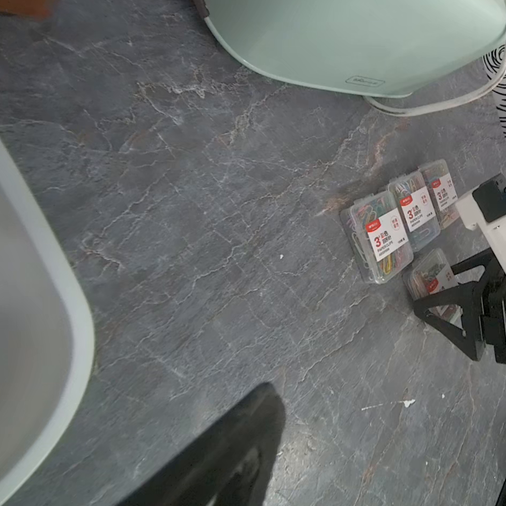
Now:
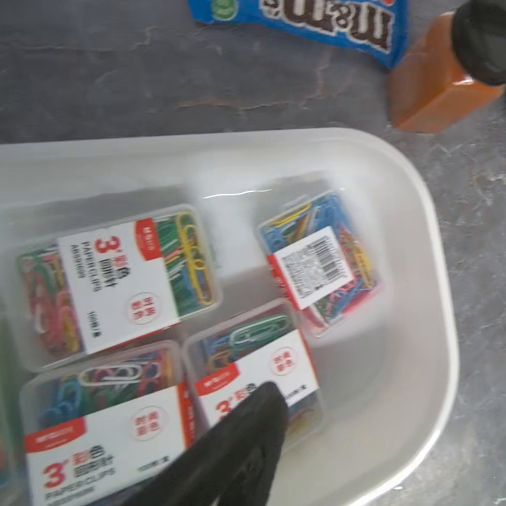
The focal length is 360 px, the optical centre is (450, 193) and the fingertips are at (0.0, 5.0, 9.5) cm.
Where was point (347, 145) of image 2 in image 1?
out of view
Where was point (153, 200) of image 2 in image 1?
out of view
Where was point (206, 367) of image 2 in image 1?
out of view
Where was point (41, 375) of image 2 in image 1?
out of view
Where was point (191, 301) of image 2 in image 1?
out of view
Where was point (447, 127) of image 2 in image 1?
[51, 5]
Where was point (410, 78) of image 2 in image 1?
out of view
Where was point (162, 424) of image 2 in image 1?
out of view
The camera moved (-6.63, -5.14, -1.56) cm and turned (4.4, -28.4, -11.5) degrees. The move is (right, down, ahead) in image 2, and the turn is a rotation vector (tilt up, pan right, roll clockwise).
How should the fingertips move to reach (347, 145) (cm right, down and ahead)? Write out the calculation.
Same point in image 1: out of view, so can't triangulate
Depth ≈ 18.0 cm
Right of the camera ≈ -5.2 cm
Down from the camera ≈ -2.2 cm
From the fingertips = (right, down, depth) - fingertips = (-5.2, -2.2, 18.0) - (0.0, 5.0, 9.5) = (-5.2, -7.2, 8.5) cm
Would closing now pinch that exact spot? no
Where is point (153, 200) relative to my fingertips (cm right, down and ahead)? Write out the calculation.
Same point in image 1: out of view, so can't triangulate
Depth ≈ 17.2 cm
Right of the camera = (x - centre x) · depth / focal length = (153 - 450) · 17.2 / 360 = -14.2 cm
Down from the camera = (y - centre y) · depth / focal length = (200 - 193) · 17.2 / 360 = 0.3 cm
From the fingertips = (right, down, depth) - fingertips = (-14.2, 0.3, 17.2) - (0.0, 5.0, 9.5) = (-14.2, -4.7, 7.7) cm
Would closing now pinch that exact spot? no
